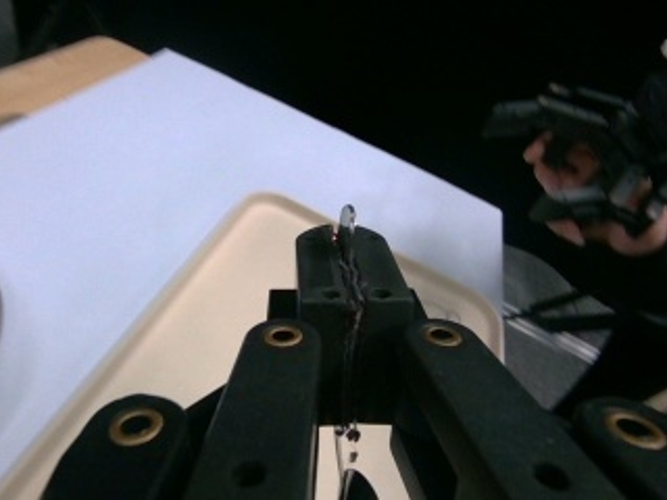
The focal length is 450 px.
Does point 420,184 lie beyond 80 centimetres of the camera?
no
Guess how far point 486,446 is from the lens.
5.3 centimetres
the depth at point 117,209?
37.0 centimetres
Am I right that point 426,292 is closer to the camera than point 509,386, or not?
no
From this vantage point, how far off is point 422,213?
54.4 centimetres
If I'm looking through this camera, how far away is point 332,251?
10.2 centimetres
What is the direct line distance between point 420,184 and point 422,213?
6.2 centimetres
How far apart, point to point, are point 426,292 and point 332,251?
35.2 centimetres
